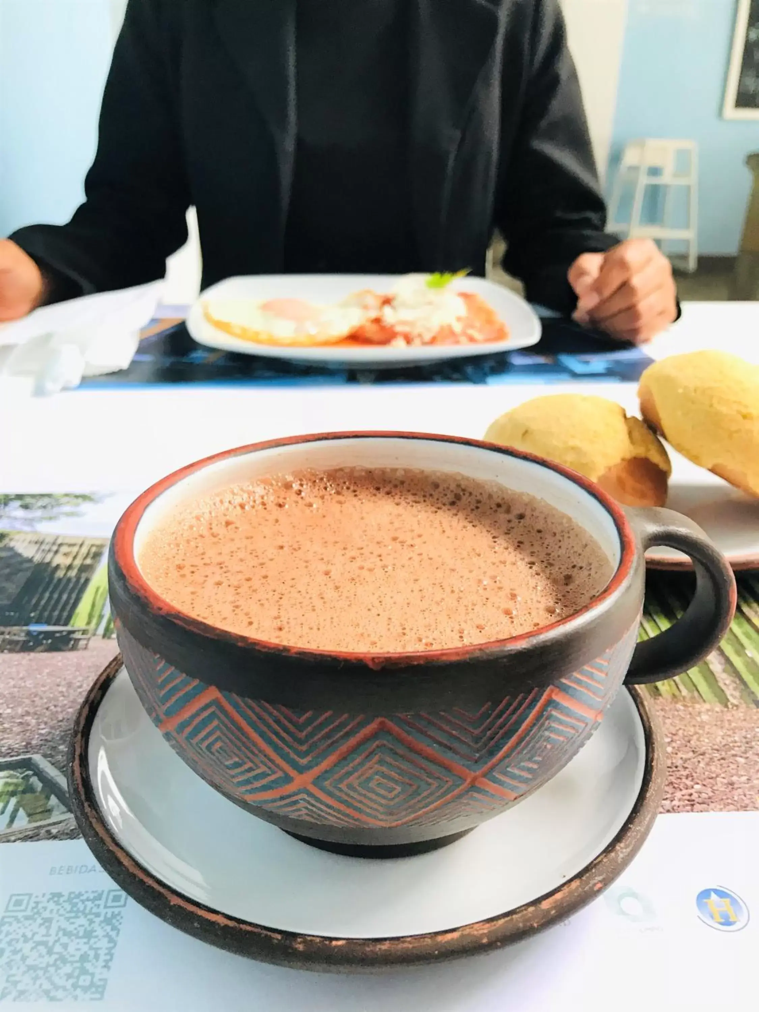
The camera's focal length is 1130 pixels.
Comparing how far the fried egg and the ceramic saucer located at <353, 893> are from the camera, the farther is the fried egg.
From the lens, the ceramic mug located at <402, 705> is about 25.7 cm away.
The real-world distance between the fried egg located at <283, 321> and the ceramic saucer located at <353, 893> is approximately 50.2 cm.
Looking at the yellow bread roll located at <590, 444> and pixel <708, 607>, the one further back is the yellow bread roll located at <590, 444>.
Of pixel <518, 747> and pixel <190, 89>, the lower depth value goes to pixel <518, 747>.
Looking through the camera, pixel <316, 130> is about 94.1 cm away.
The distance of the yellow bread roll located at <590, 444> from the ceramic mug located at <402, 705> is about 20.3 cm.
